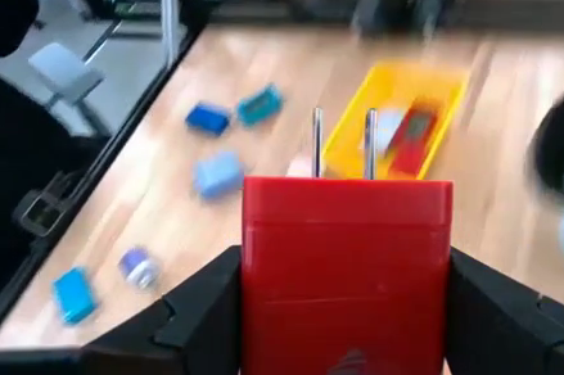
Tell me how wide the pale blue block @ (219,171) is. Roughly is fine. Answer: My estimate is 0.06 metres.
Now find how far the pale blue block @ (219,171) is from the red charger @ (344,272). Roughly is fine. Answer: About 0.45 metres apart.
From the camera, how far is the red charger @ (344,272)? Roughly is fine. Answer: Roughly 0.08 metres.
